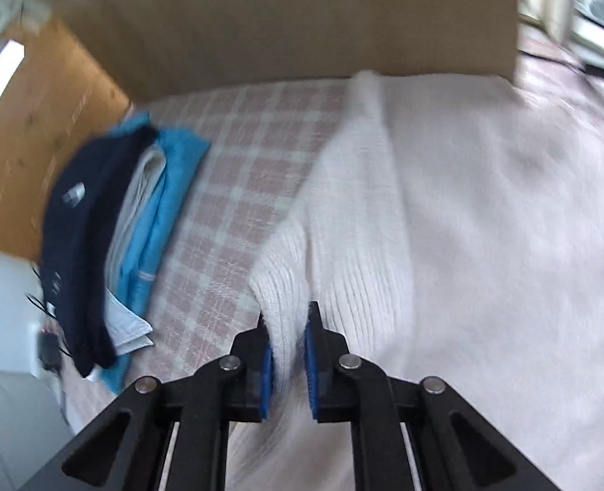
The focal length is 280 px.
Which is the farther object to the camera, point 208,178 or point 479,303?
point 208,178

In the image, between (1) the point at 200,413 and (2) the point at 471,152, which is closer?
(1) the point at 200,413

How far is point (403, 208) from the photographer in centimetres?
16.0

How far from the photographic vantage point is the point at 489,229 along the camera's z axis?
0.14 metres

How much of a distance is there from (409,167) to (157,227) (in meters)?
0.22

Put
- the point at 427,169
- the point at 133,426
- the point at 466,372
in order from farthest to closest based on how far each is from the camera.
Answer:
the point at 427,169 → the point at 466,372 → the point at 133,426

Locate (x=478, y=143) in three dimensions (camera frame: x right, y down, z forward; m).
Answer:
(0.121, -0.067, 0.150)

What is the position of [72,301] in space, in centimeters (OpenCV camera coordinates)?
(-21.0, 5.4, 18.6)

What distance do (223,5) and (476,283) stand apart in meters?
0.26

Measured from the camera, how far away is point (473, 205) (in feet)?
0.47

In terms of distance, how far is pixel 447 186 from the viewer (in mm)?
153

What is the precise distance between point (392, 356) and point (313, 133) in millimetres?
167

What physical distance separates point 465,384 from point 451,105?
185mm

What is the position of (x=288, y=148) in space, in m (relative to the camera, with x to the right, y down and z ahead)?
(-0.010, -0.077, 0.209)

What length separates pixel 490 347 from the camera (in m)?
0.13

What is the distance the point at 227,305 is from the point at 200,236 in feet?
0.22

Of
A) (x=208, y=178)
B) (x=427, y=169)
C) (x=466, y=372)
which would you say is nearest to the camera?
(x=466, y=372)

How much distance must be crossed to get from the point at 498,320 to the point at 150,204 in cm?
29.5

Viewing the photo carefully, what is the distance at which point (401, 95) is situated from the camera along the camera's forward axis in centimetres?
17.9

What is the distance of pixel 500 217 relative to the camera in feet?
0.44

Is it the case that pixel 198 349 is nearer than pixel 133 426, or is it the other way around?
pixel 133 426

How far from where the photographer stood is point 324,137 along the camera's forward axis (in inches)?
7.80

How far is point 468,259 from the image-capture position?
0.462 feet
